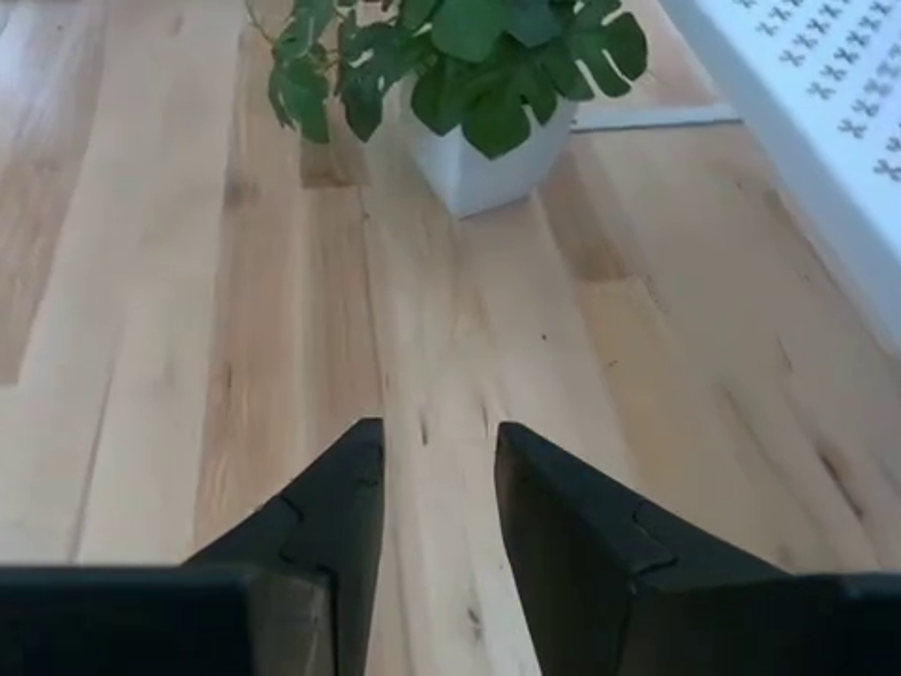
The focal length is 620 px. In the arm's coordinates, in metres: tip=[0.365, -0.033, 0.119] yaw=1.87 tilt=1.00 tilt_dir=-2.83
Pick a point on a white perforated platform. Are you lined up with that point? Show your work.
White perforated platform: pixel (847, 76)
Spot straight below the gripper: (421, 620)
Gap right in the picture: about 0.116 m
Gap up in the picture: about 0.107 m
Picture right, in the arm's axes = (cos(yaw), sin(yaw)) = (cos(1.87), sin(1.87)) = (-0.295, 0.956)
Picture up, in the arm's axes = (-sin(yaw), cos(yaw)) = (-0.956, -0.295)
Move = gap right * picture right + gap up * picture up = 0.116 * (-0.295, 0.956) + 0.107 * (-0.956, -0.295) = (-0.137, 0.079) m
Target = tip + move = (0.365, -0.033) + (-0.137, 0.079) = (0.228, 0.046) m
Distance to move = sqrt((-0.137)^2 + 0.079^2) = 0.158 m
Lined up (within 0.02 m)? 0.158 >= 0.02, so no
